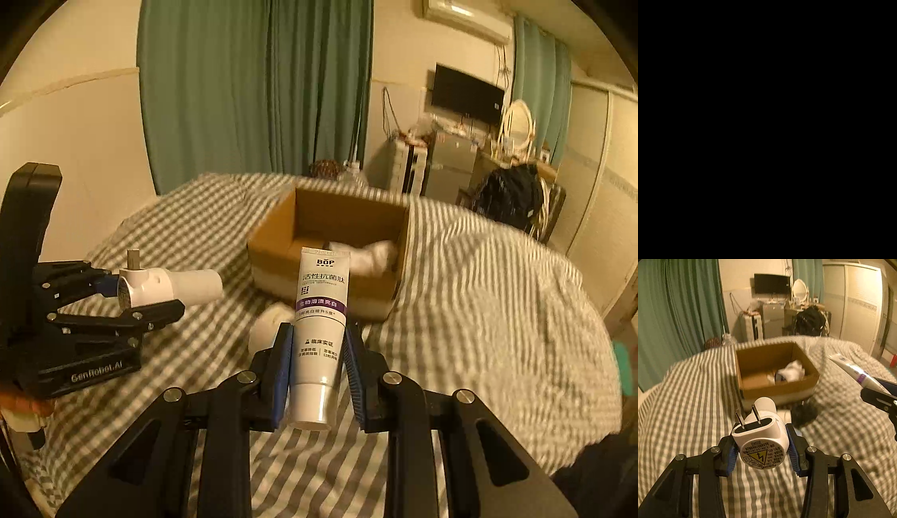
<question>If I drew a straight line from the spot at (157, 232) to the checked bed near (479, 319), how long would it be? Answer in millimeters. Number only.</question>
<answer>546</answer>
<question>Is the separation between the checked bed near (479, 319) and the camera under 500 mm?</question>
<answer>Yes</answer>
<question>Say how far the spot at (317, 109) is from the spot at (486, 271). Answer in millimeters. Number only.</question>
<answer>2254</answer>
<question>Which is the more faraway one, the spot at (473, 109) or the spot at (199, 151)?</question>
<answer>spot at (473, 109)</answer>
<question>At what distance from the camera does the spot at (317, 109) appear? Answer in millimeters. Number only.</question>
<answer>2019</answer>
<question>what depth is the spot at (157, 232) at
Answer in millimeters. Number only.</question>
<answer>375</answer>
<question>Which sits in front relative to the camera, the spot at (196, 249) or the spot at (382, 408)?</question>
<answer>spot at (382, 408)</answer>
